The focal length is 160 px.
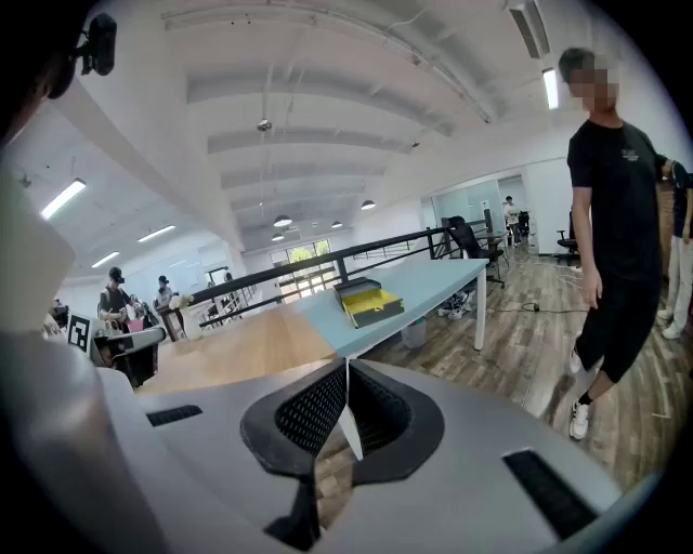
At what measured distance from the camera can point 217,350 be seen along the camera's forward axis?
589 mm

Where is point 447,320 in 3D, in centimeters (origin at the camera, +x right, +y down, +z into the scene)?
(111.7, 46.7, 162.9)

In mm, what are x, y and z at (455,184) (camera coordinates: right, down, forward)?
(3006, -2641, 3704)

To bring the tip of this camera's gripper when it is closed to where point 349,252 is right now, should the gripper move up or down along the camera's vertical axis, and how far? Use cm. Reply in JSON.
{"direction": "up", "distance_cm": 29.6}

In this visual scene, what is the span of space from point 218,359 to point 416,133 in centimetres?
557.9

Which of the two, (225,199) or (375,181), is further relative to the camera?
(375,181)

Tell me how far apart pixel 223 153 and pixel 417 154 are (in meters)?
5.16

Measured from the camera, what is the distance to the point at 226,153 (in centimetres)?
243.4

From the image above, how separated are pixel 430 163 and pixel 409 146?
0.82 metres

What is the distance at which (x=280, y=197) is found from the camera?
478.4cm

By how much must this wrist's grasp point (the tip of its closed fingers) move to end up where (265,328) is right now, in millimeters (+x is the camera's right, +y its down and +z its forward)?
(-397, 192, 638)

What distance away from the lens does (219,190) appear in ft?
10.36

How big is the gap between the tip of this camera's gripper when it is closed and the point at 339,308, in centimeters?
67.9

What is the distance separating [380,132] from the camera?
3290 mm

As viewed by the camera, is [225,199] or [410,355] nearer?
[410,355]

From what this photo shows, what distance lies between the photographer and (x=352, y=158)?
419.8 cm

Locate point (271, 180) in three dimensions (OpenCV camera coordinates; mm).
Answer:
(-2106, -2739, 3885)

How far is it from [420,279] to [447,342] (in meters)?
0.88

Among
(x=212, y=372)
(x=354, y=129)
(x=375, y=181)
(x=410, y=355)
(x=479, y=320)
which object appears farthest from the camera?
(x=375, y=181)

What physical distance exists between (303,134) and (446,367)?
15.328 ft

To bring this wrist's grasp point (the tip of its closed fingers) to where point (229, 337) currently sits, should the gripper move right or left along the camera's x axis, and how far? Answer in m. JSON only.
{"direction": "left", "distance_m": 0.610}

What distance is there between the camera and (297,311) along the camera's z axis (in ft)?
2.99

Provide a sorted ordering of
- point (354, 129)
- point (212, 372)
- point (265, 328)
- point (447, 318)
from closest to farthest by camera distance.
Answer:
point (212, 372) → point (265, 328) → point (447, 318) → point (354, 129)

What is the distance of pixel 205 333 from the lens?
2.732ft

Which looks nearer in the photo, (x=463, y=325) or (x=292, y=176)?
(x=463, y=325)

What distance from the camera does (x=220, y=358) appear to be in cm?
51.3

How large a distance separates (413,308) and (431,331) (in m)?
1.24
